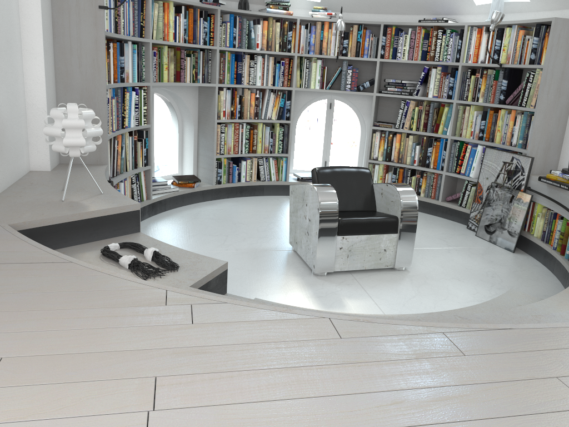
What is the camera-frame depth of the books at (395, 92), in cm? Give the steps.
Opposite edges: (379, 91), (412, 94)
Real size parallel to the image plane: about 38.6 cm
Size in pixels = sqrt((412 - 379)^2 + (94 - 91)^2) = 33 px
Focal length: about 490 px
Depth = focal length * real size / size in pixels = 490 * 38.6 / 33 = 573.2 cm
